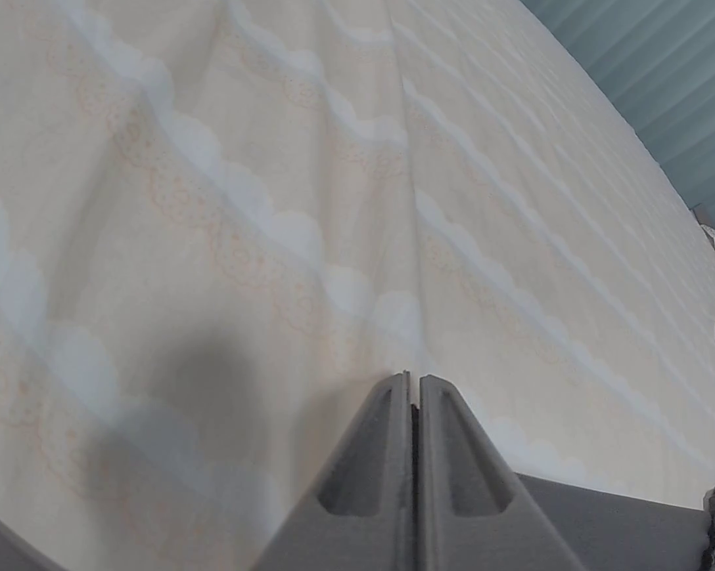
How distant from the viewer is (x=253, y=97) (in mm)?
137

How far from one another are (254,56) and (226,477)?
17.4 cm

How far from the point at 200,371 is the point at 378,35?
0.762ft

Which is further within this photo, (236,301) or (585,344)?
(585,344)

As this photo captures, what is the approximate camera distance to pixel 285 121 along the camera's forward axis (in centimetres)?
14.1

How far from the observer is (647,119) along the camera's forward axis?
0.984 metres

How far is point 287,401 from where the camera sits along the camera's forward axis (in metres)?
0.109

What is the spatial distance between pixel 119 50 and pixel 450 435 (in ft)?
0.596

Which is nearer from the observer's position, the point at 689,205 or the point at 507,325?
the point at 507,325

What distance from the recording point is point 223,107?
0.128m

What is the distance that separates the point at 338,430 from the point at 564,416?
0.134 metres

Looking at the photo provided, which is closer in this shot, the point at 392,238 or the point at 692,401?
the point at 392,238

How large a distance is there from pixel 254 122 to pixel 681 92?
5.356 ft

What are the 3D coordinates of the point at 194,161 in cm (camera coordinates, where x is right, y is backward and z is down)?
(-6.2, -11.6, -4.3)

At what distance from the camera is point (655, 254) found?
1.221 feet

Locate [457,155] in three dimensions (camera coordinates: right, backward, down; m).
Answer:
(0.063, -0.201, -0.082)

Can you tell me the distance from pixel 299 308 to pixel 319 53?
0.146 m

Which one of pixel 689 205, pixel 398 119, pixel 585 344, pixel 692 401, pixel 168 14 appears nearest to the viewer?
pixel 168 14

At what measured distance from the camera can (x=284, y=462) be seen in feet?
0.335

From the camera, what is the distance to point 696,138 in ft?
2.986

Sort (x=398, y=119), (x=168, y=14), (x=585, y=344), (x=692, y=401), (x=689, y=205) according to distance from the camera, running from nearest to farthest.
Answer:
(x=168, y=14), (x=398, y=119), (x=585, y=344), (x=692, y=401), (x=689, y=205)

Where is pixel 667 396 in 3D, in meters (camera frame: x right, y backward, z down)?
(0.282, -0.243, 0.123)

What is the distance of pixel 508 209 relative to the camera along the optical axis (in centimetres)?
21.0
